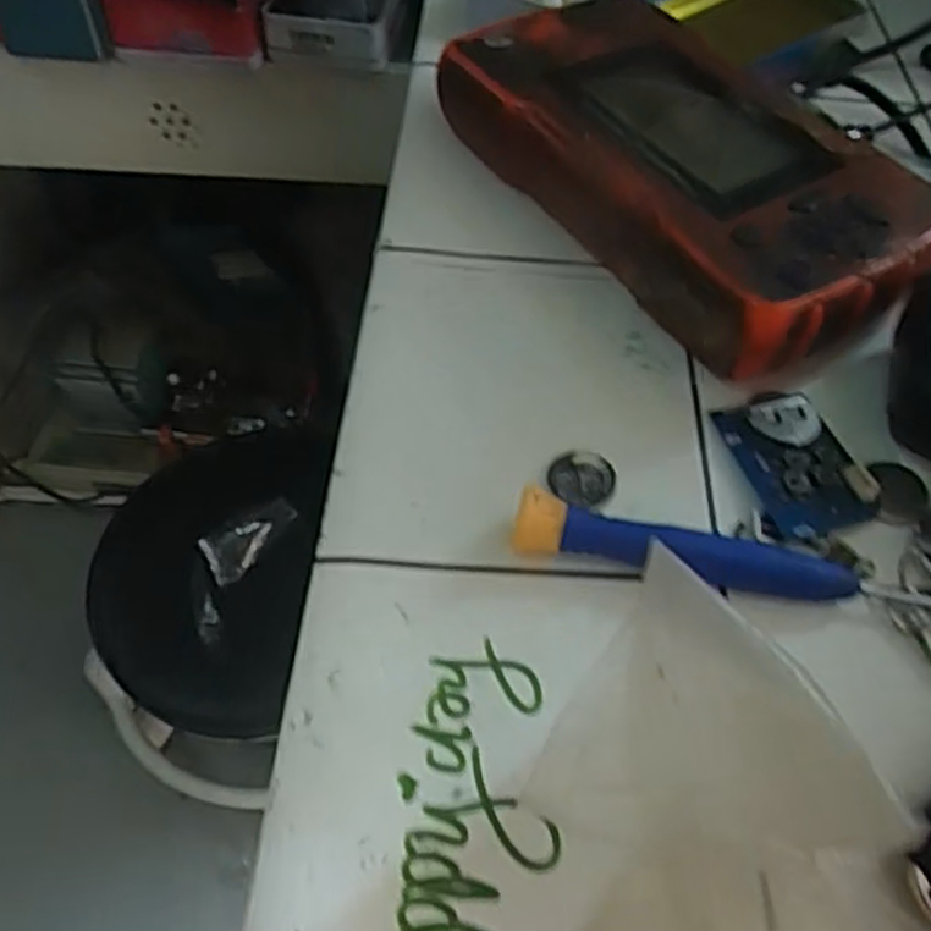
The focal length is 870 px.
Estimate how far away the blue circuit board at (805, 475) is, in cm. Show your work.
Opposite edges: (763, 395), (840, 530)
Real size ≈ 4.3 cm
Size in the image = √((840 − 763)² + (530 − 395)²) = 155 px
Distance = focal length × real size ÷ size in the image = 870 × 4.3 ÷ 155 = 24.1 cm
